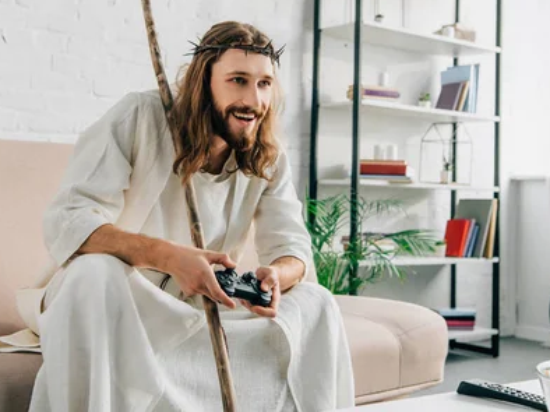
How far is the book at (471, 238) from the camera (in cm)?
400.4
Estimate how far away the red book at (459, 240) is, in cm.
399.2
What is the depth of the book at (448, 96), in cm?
407.0
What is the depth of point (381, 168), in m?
3.672
